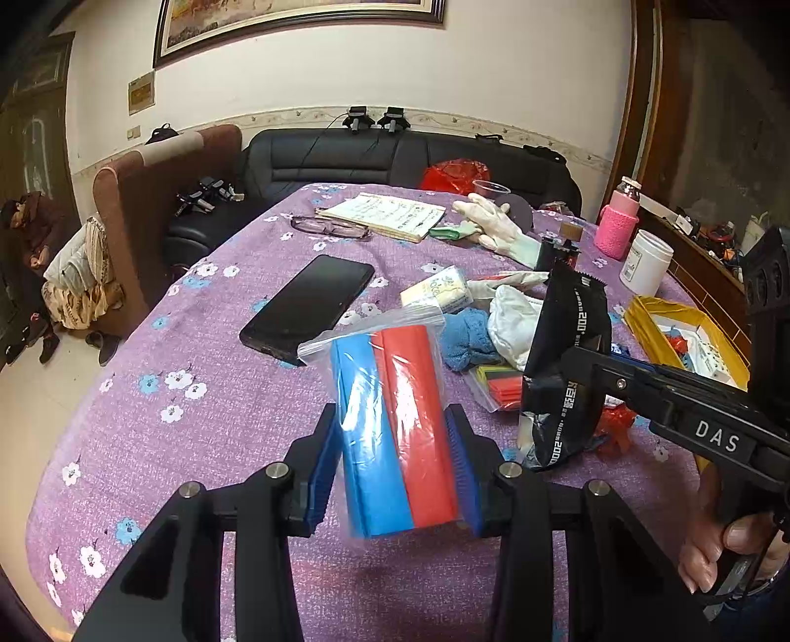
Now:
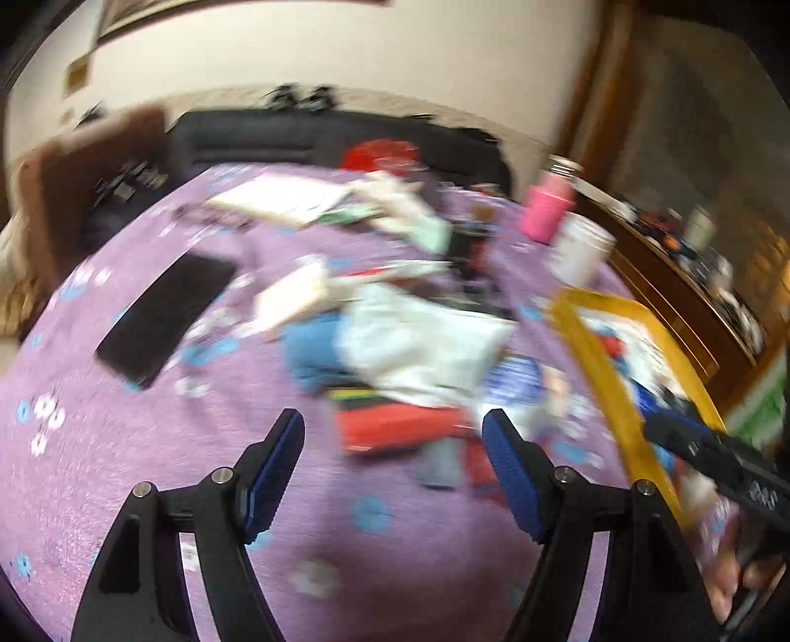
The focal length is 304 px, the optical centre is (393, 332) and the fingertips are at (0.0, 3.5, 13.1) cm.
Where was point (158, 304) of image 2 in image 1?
[307, 295]
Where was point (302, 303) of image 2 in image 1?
[444, 300]
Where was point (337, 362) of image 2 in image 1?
[486, 342]
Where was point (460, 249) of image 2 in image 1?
[555, 262]
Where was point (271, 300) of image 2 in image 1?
[413, 298]
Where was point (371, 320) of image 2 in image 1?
[508, 311]
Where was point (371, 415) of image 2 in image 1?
[513, 383]
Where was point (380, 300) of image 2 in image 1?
[513, 298]
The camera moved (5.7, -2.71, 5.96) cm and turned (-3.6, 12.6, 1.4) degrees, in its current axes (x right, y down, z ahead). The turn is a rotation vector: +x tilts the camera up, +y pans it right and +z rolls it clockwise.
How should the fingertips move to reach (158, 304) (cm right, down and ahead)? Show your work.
In image 1: (307, 295)
Lens distortion: too large to triangulate
Estimated depth ≈ 21.8 cm
Right of the camera ≈ -21.7 cm
Down from the camera ≈ -2.6 cm
From the fingertips = (right, down, depth) - fingertips = (-21.7, -2.6, 21.8) - (0.0, 3.5, 13.1) = (-21.7, -6.1, 8.7) cm
If I closed now, would that point be between the fingertips? no
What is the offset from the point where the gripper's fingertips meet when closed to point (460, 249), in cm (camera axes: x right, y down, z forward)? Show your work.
In image 1: (555, 262)
Lens distortion: too large to triangulate
Estimated depth ≈ 34.3 cm
Right of the camera ≈ 7.9 cm
Down from the camera ≈ -9.9 cm
From the fingertips = (right, down, depth) - fingertips = (7.9, -9.9, 34.3) - (0.0, 3.5, 13.1) = (7.9, -13.4, 21.2) cm
If I closed now, would that point be between the fingertips? no
